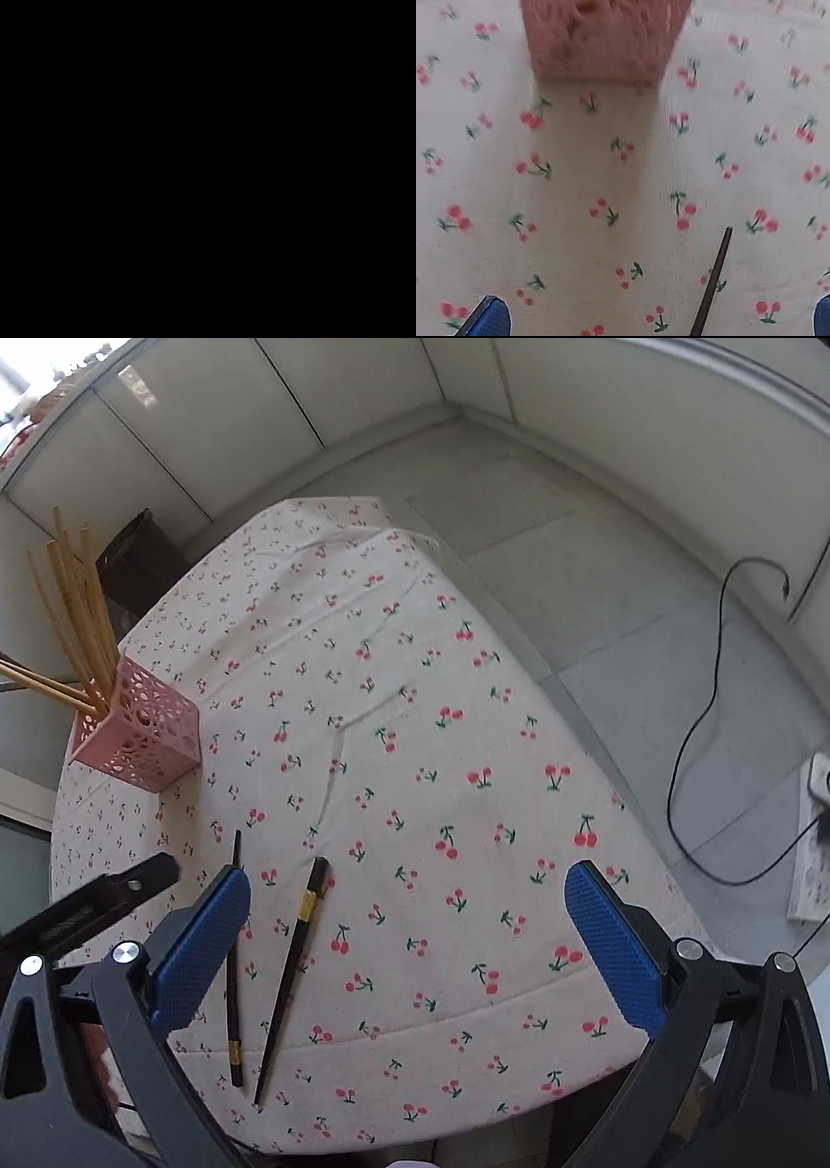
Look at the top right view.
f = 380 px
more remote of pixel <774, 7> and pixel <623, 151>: Pixel <774, 7>.
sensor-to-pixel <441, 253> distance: 16 cm.
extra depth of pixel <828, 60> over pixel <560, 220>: 5 cm.
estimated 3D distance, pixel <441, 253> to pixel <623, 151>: 10 cm.
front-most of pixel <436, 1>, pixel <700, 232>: Pixel <700, 232>.
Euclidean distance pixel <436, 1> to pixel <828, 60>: 26 cm.
